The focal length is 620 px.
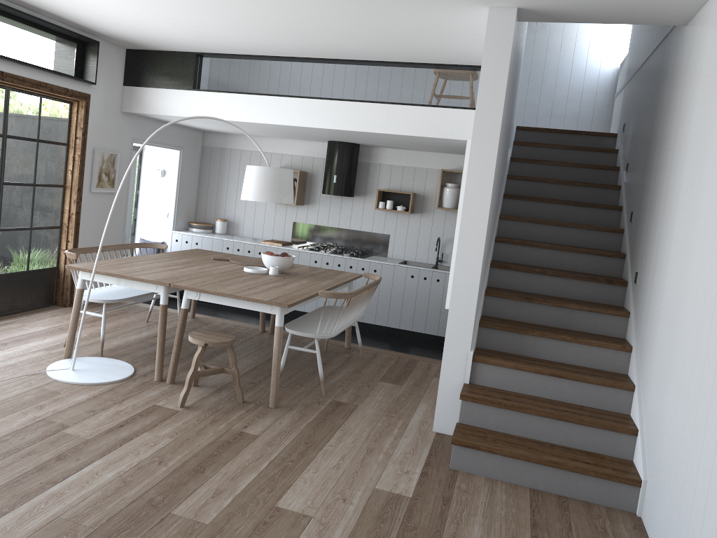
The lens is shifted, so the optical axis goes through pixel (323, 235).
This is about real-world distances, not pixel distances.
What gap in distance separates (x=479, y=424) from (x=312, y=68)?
12.9ft

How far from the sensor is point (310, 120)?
6.27m

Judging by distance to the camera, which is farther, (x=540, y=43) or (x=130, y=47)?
(x=540, y=43)

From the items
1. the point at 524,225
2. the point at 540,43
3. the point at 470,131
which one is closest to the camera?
the point at 524,225

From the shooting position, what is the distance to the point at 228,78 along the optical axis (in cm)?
661

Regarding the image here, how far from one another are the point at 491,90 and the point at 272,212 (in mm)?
4850

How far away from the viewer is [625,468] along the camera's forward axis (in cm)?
349

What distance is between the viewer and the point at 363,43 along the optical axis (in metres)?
5.40

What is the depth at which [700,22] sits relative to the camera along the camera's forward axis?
3.58 meters

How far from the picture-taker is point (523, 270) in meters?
4.80

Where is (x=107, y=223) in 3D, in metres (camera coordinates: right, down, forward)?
(-1.60, -0.09, 4.59)

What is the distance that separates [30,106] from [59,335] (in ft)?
7.25

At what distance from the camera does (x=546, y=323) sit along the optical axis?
452 cm

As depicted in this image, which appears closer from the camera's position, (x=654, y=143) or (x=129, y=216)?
(x=654, y=143)

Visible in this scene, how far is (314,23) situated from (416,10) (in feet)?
3.19

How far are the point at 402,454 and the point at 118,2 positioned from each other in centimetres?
401

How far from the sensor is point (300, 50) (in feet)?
19.5

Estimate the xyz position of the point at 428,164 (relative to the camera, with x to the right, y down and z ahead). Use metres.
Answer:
(1.34, -0.90, 7.82)

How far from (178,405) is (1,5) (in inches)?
145

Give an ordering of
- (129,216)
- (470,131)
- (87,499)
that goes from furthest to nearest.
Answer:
(129,216)
(470,131)
(87,499)

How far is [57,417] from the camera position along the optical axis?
3779 mm

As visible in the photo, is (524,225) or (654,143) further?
(524,225)

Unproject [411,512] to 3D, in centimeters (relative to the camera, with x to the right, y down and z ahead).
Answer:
(45, 139, 312)
